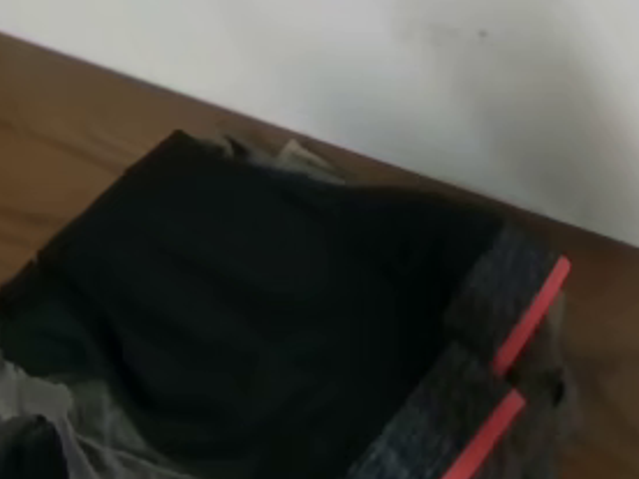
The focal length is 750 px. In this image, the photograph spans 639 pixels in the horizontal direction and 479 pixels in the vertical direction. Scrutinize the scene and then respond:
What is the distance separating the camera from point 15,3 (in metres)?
0.593

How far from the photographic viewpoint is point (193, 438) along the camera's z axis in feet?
1.191

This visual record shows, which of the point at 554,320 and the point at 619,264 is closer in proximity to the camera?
the point at 554,320

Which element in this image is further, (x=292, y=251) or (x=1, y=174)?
(x=1, y=174)

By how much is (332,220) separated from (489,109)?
0.124m

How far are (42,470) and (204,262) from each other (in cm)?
30.9

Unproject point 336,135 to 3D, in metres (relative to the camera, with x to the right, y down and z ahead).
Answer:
(0.014, -0.075, 0.543)

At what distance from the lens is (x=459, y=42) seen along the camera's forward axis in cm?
41.8

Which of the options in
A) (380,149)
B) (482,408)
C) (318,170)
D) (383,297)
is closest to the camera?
(482,408)

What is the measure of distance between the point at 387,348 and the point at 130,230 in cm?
15.7

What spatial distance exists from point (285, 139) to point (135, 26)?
132 mm

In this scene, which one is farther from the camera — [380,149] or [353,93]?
[380,149]

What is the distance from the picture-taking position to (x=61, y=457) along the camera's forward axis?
0.104 m

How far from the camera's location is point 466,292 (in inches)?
15.26

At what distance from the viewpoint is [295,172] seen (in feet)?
1.513

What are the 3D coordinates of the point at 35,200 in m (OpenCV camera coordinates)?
(-0.192, -0.028, 0.544)

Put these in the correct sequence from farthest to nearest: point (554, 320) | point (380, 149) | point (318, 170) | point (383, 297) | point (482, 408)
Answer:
1. point (380, 149)
2. point (318, 170)
3. point (554, 320)
4. point (383, 297)
5. point (482, 408)

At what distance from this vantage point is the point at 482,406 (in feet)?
1.166

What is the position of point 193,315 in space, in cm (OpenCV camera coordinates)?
(-6.0, 3.7, 38.6)

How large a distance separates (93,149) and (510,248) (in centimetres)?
32.1

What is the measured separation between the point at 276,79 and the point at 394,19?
0.399ft

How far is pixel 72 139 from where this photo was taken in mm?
571

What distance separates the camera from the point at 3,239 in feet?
1.740
